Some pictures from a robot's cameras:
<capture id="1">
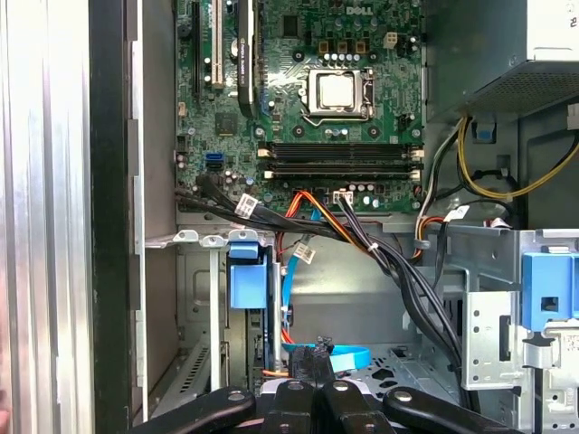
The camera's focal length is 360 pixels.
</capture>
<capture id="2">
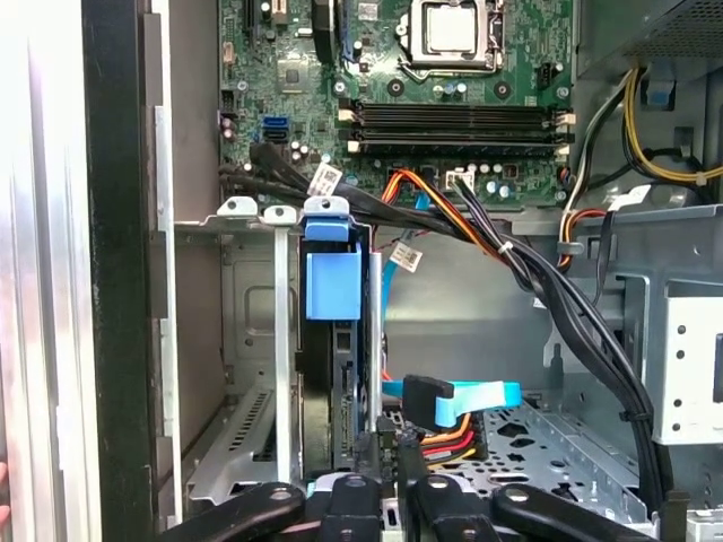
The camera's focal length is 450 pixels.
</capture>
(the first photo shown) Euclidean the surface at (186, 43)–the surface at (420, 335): 38.4 centimeters
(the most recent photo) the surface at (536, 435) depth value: 28.7 centimeters
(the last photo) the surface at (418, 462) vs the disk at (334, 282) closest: The surface at (418, 462)
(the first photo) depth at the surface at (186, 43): 34.9 centimeters
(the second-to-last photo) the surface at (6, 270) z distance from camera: 36.3 centimeters
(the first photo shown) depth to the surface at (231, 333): 22.1 centimeters
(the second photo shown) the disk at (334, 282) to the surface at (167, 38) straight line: 10.6 centimeters
